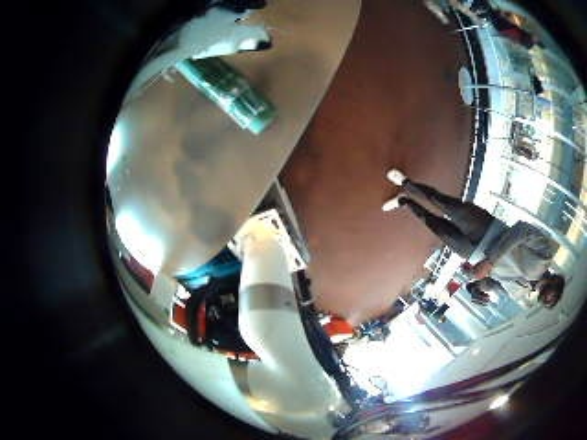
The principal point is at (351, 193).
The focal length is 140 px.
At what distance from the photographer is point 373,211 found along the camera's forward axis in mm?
1369

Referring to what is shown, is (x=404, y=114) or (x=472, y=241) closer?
(x=472, y=241)

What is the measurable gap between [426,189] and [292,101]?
1137 millimetres

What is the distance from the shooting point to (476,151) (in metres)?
1.836

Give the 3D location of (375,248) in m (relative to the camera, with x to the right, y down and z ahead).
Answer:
(0.285, 0.688, 1.650)

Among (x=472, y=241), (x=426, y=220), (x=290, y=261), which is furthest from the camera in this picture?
(x=426, y=220)

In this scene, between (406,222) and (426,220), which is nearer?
(426,220)

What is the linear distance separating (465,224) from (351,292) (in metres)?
1.938

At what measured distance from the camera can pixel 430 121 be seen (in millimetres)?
1233

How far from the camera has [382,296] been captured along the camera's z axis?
2.558 metres

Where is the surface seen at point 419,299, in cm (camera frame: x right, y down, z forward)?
(208.5, 331.8, 334.4)

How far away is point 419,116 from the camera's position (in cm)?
114.8

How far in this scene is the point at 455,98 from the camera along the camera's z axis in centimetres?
127.3

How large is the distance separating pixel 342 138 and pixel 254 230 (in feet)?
2.850

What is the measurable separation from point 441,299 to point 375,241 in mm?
3853

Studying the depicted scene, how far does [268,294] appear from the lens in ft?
0.473

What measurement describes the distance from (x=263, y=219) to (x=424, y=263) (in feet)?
11.851

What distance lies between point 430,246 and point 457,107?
257.0 centimetres

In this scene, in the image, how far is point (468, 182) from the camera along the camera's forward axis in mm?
2137

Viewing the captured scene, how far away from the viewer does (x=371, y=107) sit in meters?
0.938

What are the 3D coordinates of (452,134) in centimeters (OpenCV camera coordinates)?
(132.5, -78.6, 148.5)

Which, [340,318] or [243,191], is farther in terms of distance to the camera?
[340,318]

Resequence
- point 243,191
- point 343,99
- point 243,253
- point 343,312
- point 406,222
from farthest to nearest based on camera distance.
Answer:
point 343,312 → point 406,222 → point 343,99 → point 243,253 → point 243,191
